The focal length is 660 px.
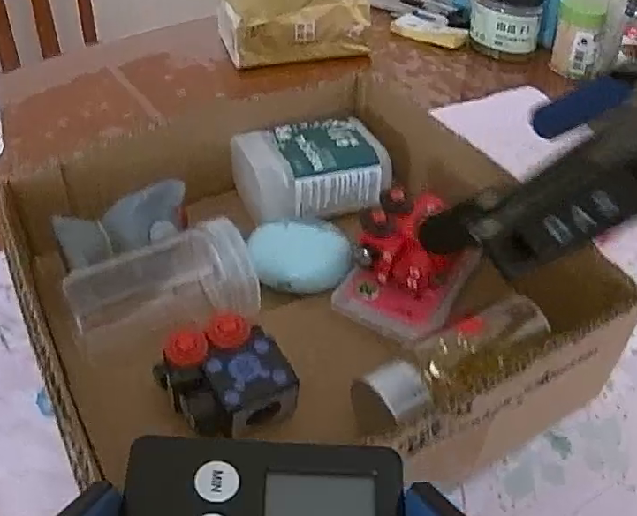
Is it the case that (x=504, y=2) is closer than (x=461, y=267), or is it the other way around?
(x=461, y=267)

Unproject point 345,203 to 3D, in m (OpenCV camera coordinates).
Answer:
(0.016, -0.033, 0.390)

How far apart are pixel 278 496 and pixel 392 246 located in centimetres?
19.5

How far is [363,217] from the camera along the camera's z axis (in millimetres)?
330

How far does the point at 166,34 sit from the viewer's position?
655mm

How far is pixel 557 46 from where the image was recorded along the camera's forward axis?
61.0cm

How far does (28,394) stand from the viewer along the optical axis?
31.0 centimetres

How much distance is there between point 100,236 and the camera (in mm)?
326

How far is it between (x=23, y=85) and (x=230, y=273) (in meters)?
0.406

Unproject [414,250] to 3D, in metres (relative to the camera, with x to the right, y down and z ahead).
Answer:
(0.048, -0.004, 0.325)

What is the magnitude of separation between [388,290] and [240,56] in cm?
32.8

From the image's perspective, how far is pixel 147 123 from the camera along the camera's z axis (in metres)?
0.518

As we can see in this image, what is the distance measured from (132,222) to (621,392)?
27.5 cm

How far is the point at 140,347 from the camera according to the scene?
1.053 ft

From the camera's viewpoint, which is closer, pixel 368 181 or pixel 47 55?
pixel 368 181

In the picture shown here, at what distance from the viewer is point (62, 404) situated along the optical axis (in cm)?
22.5

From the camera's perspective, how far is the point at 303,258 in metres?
0.346

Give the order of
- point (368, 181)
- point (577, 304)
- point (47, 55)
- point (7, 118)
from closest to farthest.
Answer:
point (577, 304)
point (368, 181)
point (7, 118)
point (47, 55)

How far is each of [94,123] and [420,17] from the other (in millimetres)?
367

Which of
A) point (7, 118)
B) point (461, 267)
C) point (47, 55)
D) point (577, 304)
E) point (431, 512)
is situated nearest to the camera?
point (431, 512)

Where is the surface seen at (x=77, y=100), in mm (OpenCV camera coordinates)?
(-211, -145, 549)

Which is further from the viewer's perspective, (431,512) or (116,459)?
(116,459)

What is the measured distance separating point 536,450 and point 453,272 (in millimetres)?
102
